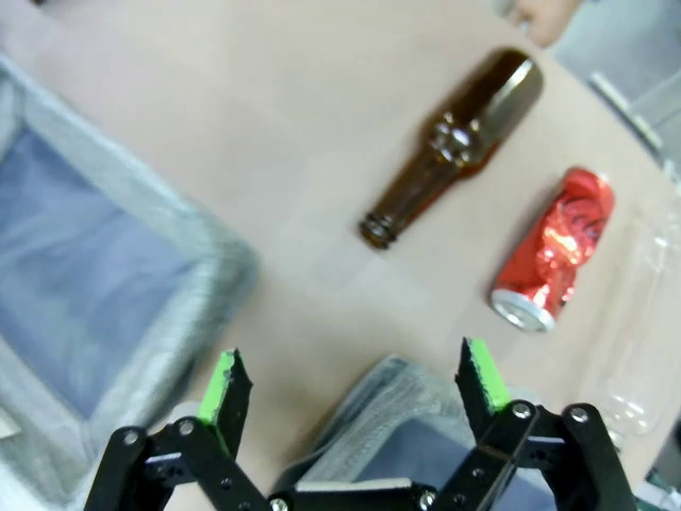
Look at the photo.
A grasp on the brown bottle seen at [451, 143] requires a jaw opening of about 0.04 metres.
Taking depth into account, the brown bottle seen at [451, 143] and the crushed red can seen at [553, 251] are 0.10 metres apart.
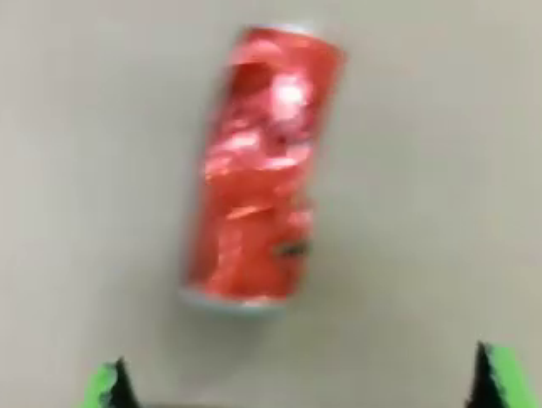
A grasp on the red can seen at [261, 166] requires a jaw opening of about 0.05 metres.
